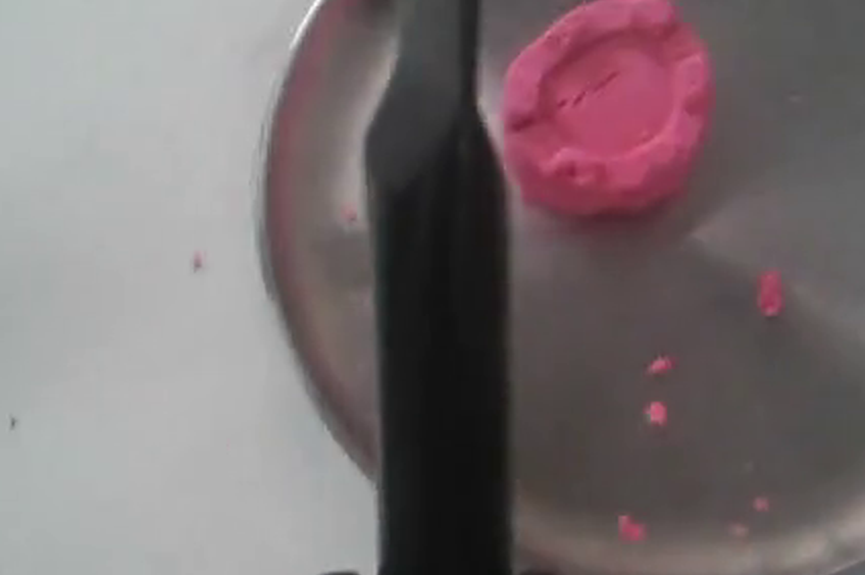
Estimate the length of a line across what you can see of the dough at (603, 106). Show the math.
Physical size ≈ 6.6 cm
Edges: (500, 112), (712, 100)
Apparent size = √((712 − 500)² + (112 − 100)²) = 212 px
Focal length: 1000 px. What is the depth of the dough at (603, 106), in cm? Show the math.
Depth = focal length × physical size / apparent size = 1000 × 6.6 / 212 = 31.1 cm
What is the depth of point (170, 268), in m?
0.348
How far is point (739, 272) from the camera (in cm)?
32.3
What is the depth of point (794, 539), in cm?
30.4
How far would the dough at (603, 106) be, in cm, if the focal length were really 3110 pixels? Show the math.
Depth = focal length × physical size / apparent size = 3110 × 6.6 / 212 = 96.8 cm
